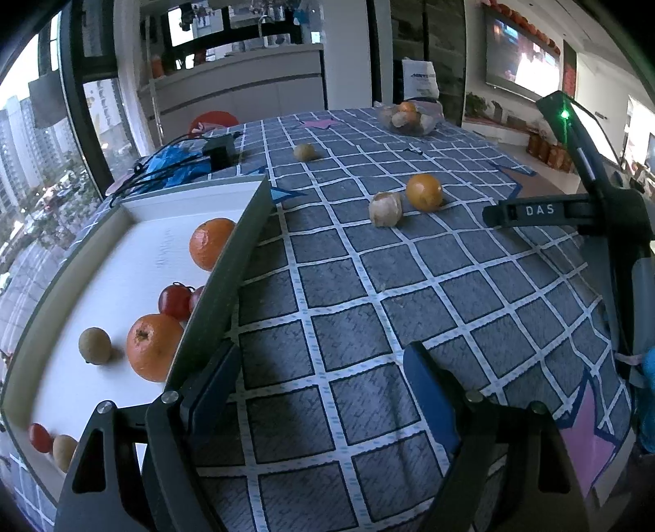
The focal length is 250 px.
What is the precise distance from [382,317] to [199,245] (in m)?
0.123

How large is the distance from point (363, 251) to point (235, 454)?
5.91 inches

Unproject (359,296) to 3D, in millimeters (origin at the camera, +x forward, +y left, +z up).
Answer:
(151, -23, -10)

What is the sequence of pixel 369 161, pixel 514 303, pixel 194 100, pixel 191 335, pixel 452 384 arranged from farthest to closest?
pixel 194 100 → pixel 369 161 → pixel 514 303 → pixel 191 335 → pixel 452 384

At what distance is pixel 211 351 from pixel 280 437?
58 millimetres

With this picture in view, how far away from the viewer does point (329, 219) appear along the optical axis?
0.208 meters

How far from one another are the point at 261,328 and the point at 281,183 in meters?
0.184

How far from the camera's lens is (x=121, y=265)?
0.622 ft

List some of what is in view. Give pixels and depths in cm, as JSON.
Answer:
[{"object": "white tray", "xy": [123, 262], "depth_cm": 19.4}]

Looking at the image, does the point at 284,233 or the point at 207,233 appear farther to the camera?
the point at 284,233

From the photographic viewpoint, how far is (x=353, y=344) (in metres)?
0.129

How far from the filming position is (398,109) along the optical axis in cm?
38.5

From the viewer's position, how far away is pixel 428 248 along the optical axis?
0.572 ft

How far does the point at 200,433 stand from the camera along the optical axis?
2.49 inches

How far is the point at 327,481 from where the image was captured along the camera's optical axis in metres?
0.083

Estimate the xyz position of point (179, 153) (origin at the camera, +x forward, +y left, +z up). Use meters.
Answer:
(0.343, 0.245, 0.217)

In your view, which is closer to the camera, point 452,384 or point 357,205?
point 452,384

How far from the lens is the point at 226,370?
0.094m
